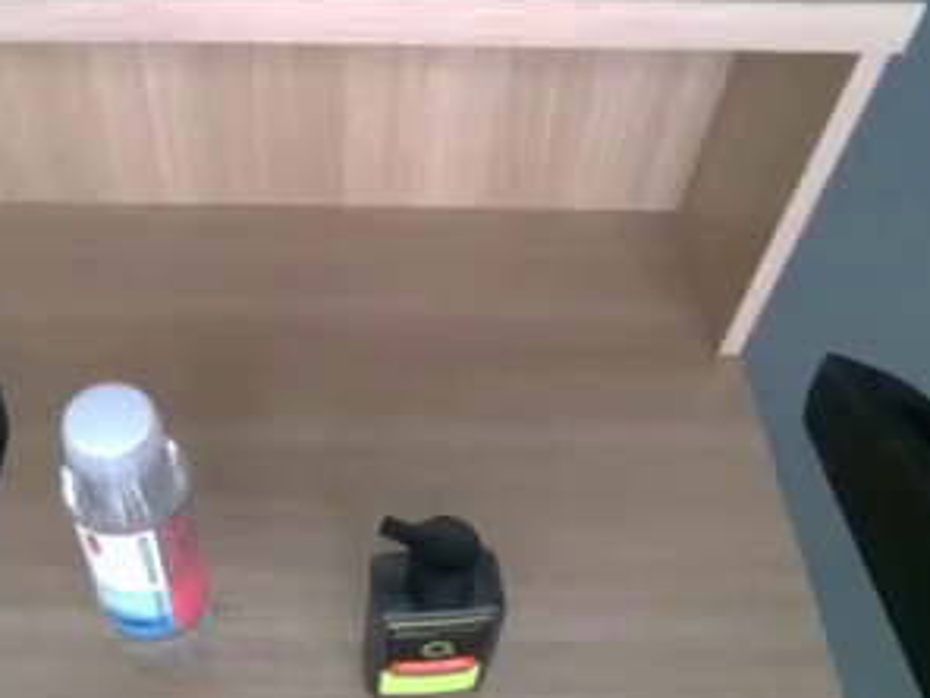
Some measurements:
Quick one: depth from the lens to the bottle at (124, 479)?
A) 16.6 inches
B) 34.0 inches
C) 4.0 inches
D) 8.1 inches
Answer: A) 16.6 inches
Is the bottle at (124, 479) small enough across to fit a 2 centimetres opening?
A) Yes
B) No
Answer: B) No
